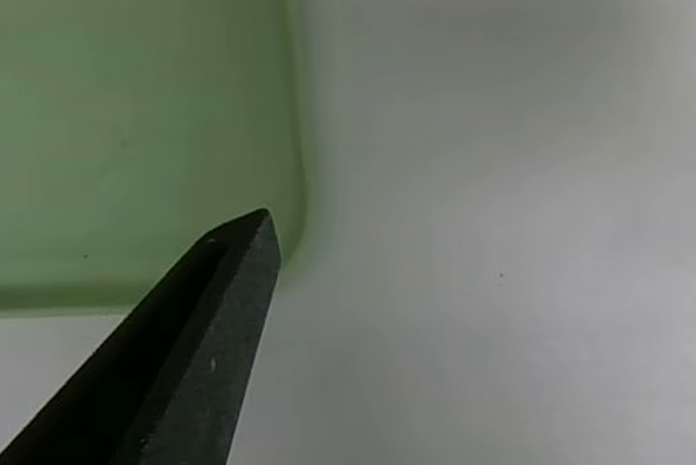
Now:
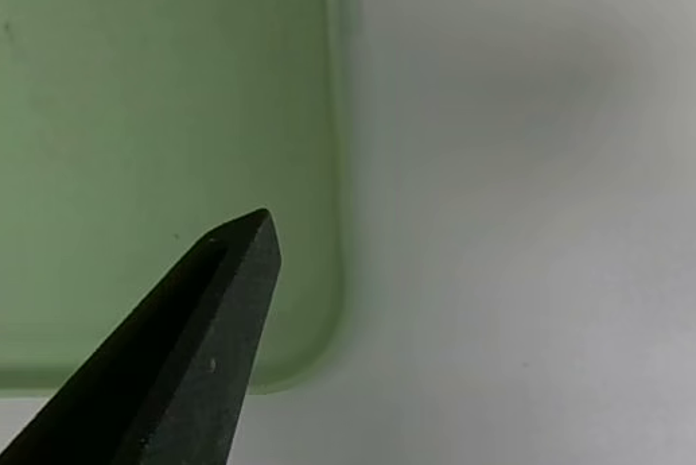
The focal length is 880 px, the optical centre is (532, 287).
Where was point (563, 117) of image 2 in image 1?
[548, 26]
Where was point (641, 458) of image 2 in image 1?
[629, 373]
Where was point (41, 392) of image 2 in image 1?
[35, 318]
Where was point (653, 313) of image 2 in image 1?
[641, 227]
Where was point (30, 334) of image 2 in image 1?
[16, 255]
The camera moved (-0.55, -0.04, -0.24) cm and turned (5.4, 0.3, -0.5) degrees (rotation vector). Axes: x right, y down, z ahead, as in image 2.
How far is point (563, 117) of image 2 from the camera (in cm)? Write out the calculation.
In image 1: (548, 26)
Lens distortion: small
Without the rotation = (548, 26) rotated by (-5.4, -0.3, 0.5) degrees = (545, 114)
Disparity in x = 545 − 563 = -18 px
Pixels from centre = 545 − 532 = 13 px
Depth = (focal length × move right − pixels from centre × move ahead) / disparity = (880 × (-0.55) − 13 × (-0.24)) / (-18) = (-484 − (-3.12)) / (-18) = -480.88 / (-18) = 26.7 cm
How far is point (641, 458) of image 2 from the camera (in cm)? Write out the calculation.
In image 1: (629, 373)
Lens distortion: small
Without the rotation = (629, 373) rotated by (-5.4, -0.3, 0.5) degrees = (625, 459)
Disparity in x = 625 − 641 = -16 px
Pixels from centre = 625 − 532 = 93 px
Depth = (focal length × move right − pixels from centre × move ahead) / disparity = (880 × (-0.55) − 93 × (-0.24)) / (-16) = (-484 − (-22.32)) / (-16) = -461.68 / (-16) = 28.9 cm
